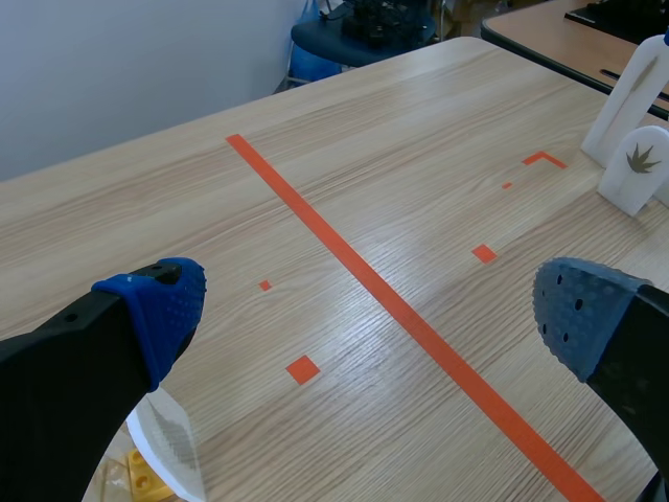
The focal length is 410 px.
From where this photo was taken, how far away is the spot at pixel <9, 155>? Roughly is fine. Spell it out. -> one hundred eleven centimetres
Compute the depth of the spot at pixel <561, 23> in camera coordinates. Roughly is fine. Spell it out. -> eighty-two centimetres
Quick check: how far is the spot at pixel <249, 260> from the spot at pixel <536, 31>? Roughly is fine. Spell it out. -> seventy-six centimetres
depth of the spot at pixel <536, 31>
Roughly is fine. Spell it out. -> seventy-nine centimetres
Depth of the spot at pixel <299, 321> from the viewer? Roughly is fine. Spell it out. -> thirty-five centimetres
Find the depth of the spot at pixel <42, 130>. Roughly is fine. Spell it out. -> one hundred fourteen centimetres
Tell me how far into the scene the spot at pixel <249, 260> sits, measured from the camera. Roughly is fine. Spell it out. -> forty centimetres
